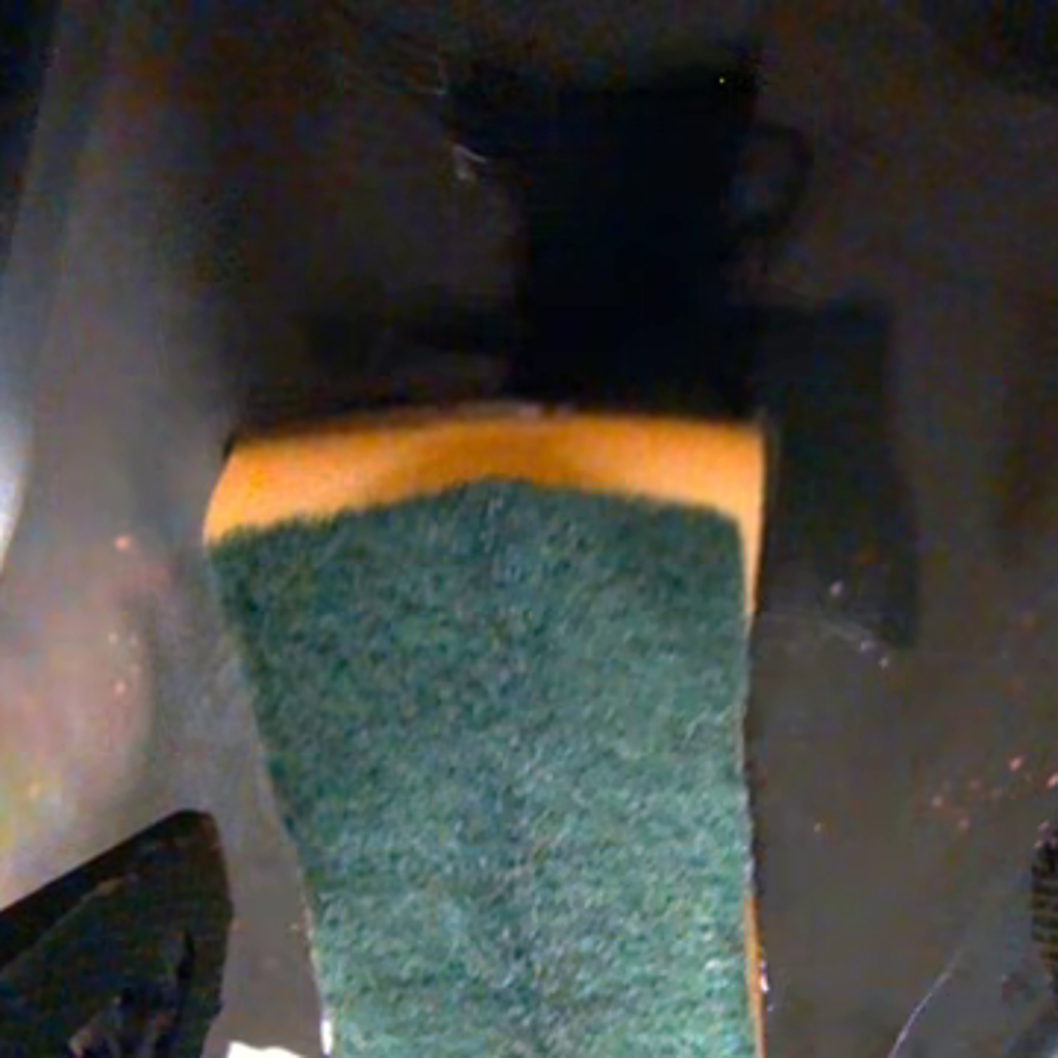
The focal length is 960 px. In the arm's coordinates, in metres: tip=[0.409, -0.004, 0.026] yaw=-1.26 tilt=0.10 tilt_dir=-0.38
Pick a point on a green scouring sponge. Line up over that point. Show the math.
Green scouring sponge: at (492, 627)
Where the gripper would land: (614, 700)
Offset right in the image ≈ -0.013 m
Offset up in the image ≈ 0.023 m
Image right, in the arm's axes = (cos(yaw), sin(yaw)) = (cos(-1.26), sin(-1.26)) = (0.306, -0.952)
Image up, in the arm's axes = (-sin(yaw), cos(yaw)) = (0.952, 0.306)
Move = offset right × image right + offset up × image up = -0.013 × (0.306, -0.952) + 0.023 × (0.952, 0.306) = (0.018, 0.019) m
New position = tip + move = (0.409, -0.004) + (0.018, 0.019) = (0.427, 0.015) m
Distance to move = √(0.018² + 0.019²) = 0.026 m
Lined up before moving (within 0.02 m)? 0.026 ≥ 0.02, so no
